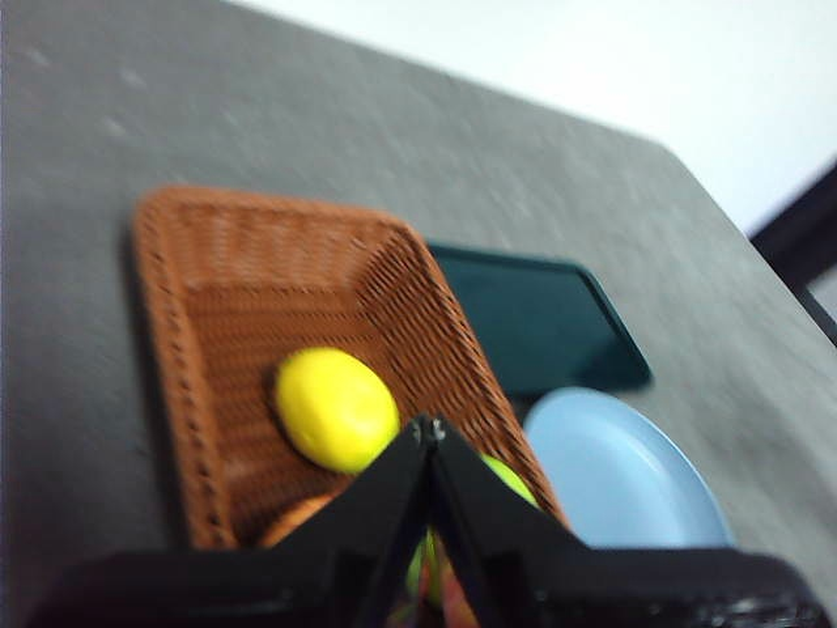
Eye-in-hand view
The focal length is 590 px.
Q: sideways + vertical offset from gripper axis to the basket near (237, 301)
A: Aligning the claw with the basket near (237, 301) in the end effector's frame takes 4.9 in left and 2.2 in down.
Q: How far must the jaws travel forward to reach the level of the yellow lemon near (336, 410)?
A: Projected onto the approach axis, the distance from the fingertips to the yellow lemon near (336, 410) comes to 6.5 in.
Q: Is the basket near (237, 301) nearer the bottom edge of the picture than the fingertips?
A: No.
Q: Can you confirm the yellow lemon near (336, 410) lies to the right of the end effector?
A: No.
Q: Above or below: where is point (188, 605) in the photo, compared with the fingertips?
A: Point (188, 605) appears below the fingertips in the photo.
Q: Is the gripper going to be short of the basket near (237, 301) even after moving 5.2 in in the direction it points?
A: Yes.
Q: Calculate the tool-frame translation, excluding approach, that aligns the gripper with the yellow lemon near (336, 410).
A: The alignment correction needed for the yellow lemon near (336, 410) in the gripper's frame is 1.9 in left and 3.2 in down.
